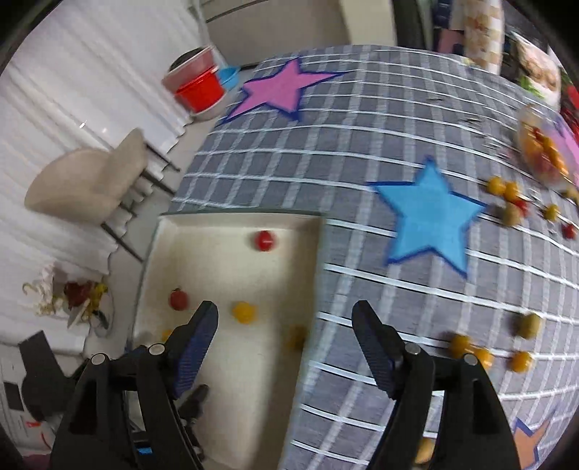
is the surface at <358, 364> further away than 30 centimetres from cam
(A) Yes (B) No
Answer: (B)
Would you say the surface at <171, 273> or the surface at <364, 402> is farther from the camera?
(A) the surface at <364, 402> (B) the surface at <171, 273>
Answer: (B)
What depth does the camera see the surface at <122, 294> at?
(A) 108.1 centimetres (B) 435.6 centimetres (C) 874.5 centimetres (D) 217.0 centimetres
Answer: (A)
Quick sanity check: the surface at <217, 110> more than 200 centimetres out from the camera?
(A) No (B) Yes
Answer: (A)
Work out how far the surface at <344, 166> is from the camera's viewpoint.
(A) 44.0 centimetres (B) 22.5 centimetres
Answer: (B)
What distance separates the surface at <262, 85> from the camera?
(A) 12.3 centimetres (B) 20.5 centimetres (C) 34.2 centimetres (D) 57.0 centimetres
Answer: (C)
From the surface at <122, 294>, how far is the surface at <217, 110>?
(A) 287.8 centimetres (B) 419.0 centimetres (C) 197.7 centimetres (D) 135.9 centimetres
Answer: (D)
How far apart, point to point, are the surface at <358, 364> and the surface at <262, 85>?
(A) 26.8 centimetres (B) 45.5 centimetres (C) 15.7 centimetres
Answer: (B)
